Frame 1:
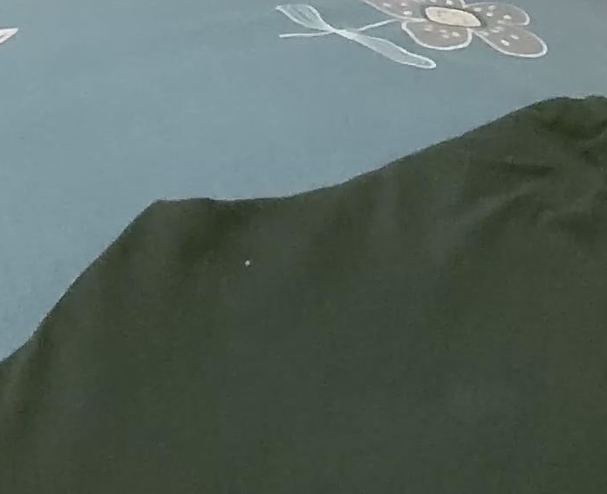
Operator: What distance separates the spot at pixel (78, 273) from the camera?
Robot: 10.1 in
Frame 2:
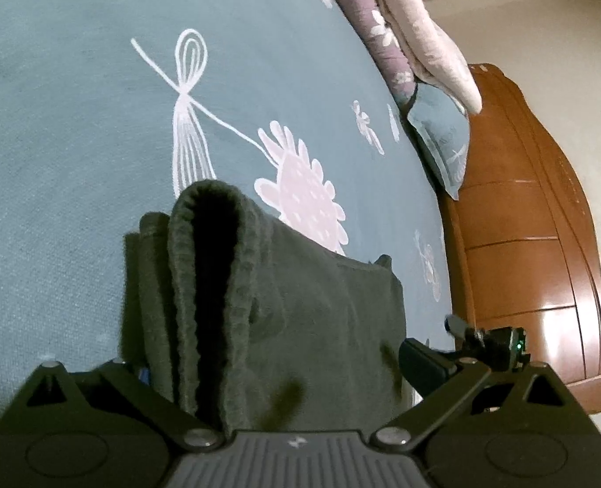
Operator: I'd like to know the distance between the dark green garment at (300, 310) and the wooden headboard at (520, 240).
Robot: 43.6 in
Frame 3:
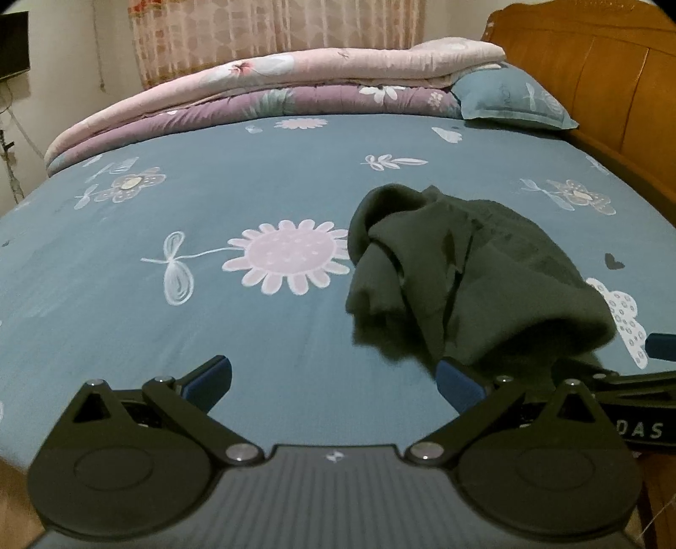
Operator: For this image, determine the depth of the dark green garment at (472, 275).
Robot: 8.9 in
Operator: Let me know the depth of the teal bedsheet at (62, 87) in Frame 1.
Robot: 14.1 in
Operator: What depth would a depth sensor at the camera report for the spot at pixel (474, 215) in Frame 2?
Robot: 42.6 in
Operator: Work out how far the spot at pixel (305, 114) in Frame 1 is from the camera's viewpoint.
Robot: 14.3 in
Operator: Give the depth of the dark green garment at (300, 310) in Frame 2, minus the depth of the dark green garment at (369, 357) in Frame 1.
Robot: -2.0 in
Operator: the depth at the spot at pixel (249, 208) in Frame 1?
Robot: 10.7 in
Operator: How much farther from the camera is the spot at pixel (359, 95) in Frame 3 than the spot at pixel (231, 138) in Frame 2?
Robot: 25.7 in
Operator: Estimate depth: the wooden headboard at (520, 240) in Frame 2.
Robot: 38.2 in
